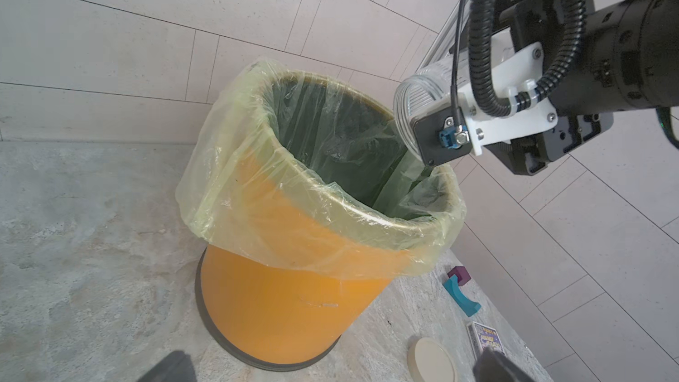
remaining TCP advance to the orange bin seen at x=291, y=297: 14.4 centimetres
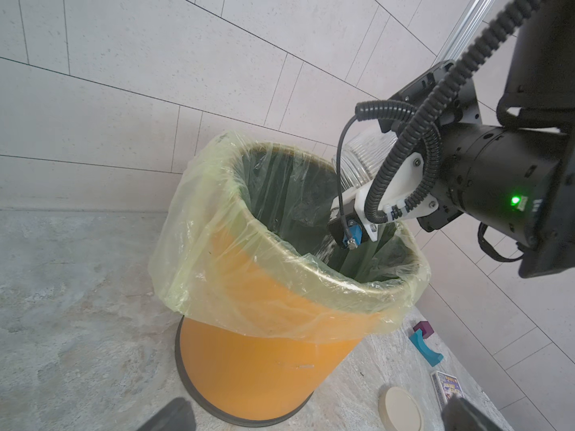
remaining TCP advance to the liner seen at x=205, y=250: 13.3 centimetres
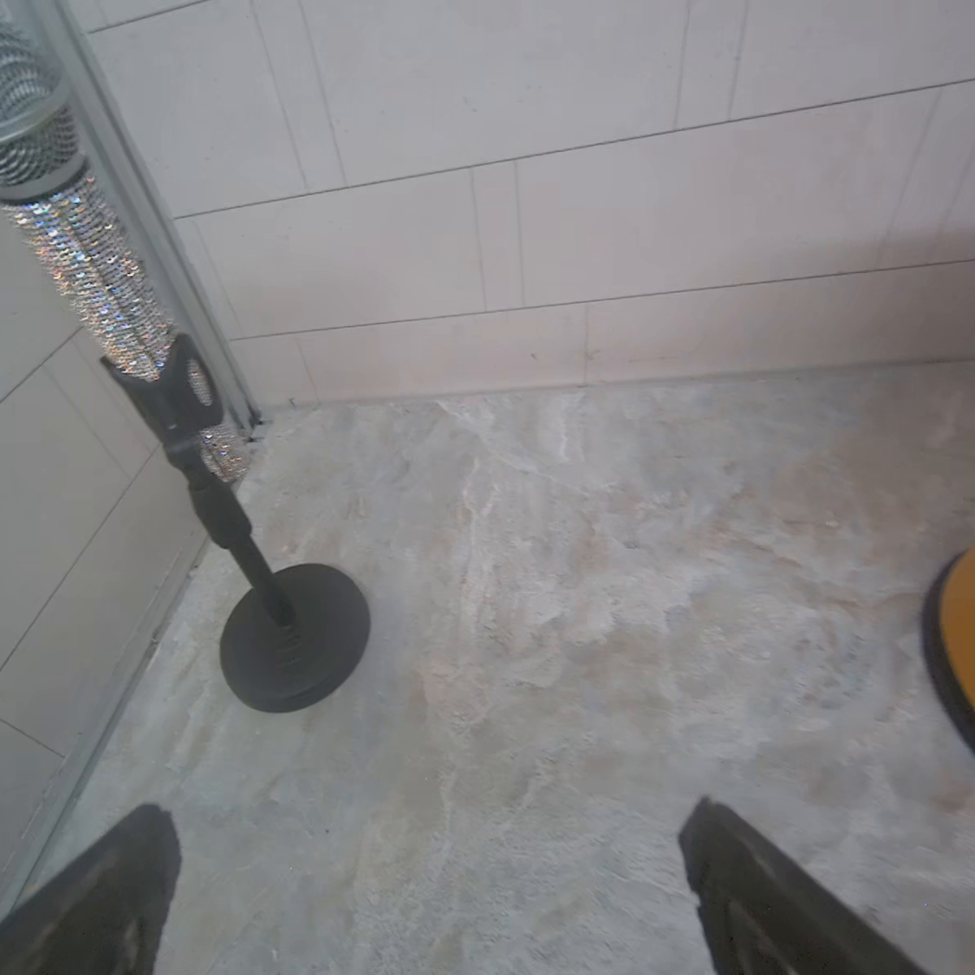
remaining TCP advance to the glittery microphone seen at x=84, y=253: 17.8 centimetres
